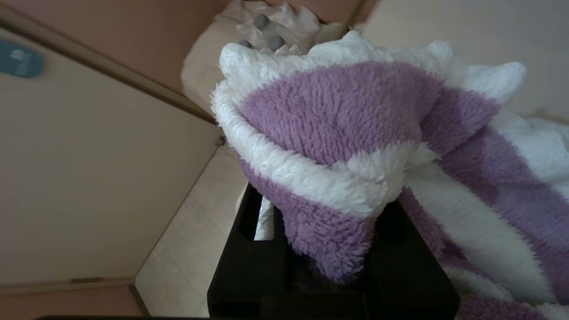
[request] What's the depth of the surface at <533, 98> in this frame? Give it in meters. Digits only.
[reply] 0.23
[request] Would you say the surface at <105, 310> lies more than 2 metres from where the camera is?
[reply] No
[request] Which one's nearer, the surface at <113, 28> or the surface at <205, 240>?
[reply] surface at <113, 28>
[request] camera distance: the surface at <61, 269> less than the surface at <23, 100>?
[reply] No
[request] Please tell me the depth of the surface at <179, 205> as seen from the camera. Give it in meters. Digits only.
[reply] 1.58
